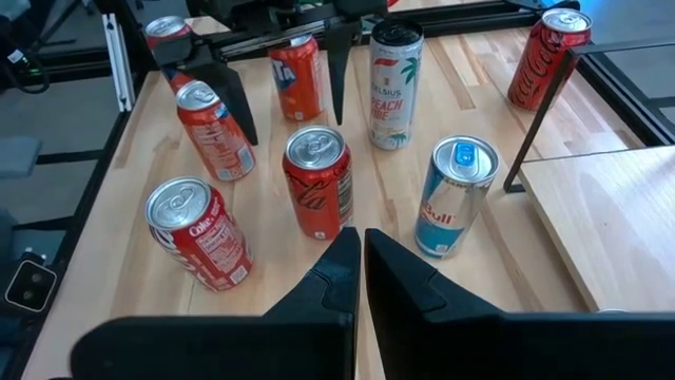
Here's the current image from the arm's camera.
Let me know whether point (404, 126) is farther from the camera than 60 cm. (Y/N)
N
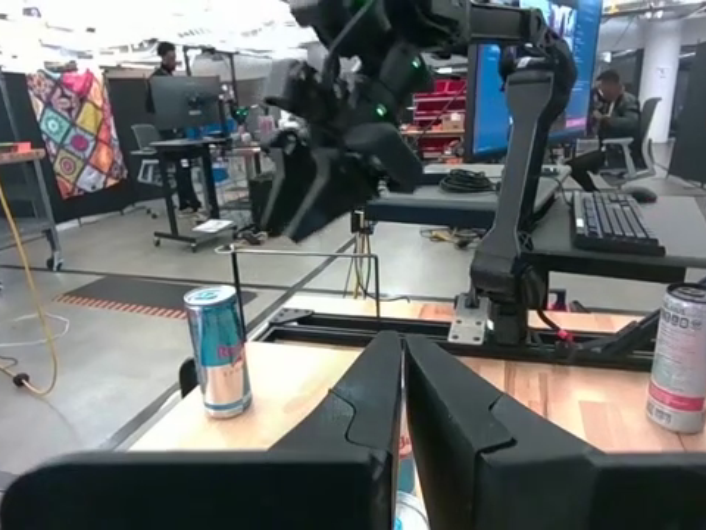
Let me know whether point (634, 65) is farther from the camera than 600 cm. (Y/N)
N
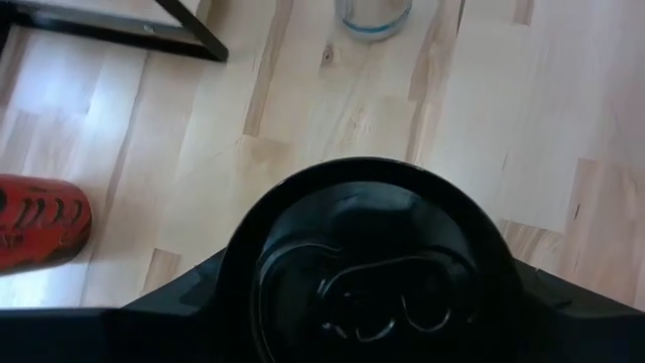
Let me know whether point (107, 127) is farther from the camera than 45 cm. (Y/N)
N
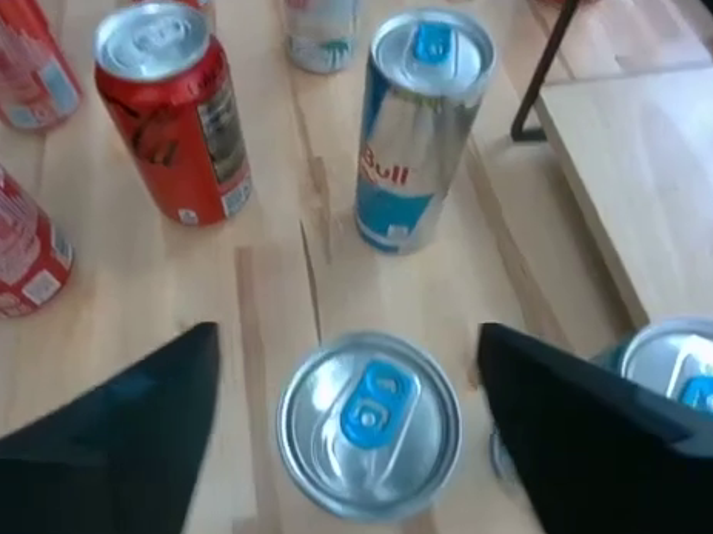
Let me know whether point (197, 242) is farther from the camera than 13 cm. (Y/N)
Y
